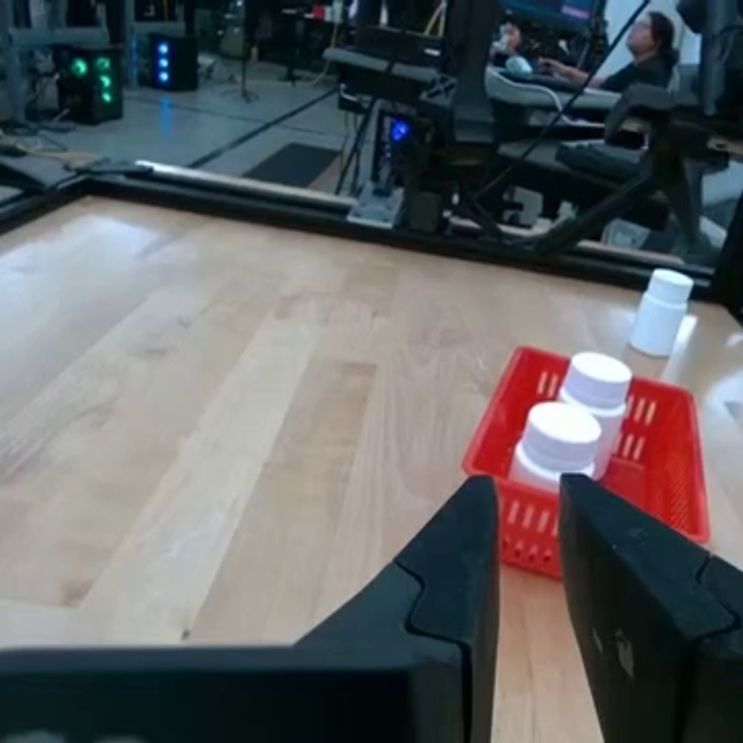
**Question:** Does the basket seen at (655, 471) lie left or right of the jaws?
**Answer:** right

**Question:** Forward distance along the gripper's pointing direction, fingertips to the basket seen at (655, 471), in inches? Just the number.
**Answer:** 10.2

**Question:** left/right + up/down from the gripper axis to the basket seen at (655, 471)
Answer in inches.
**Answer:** right by 4.1, then down by 5.2

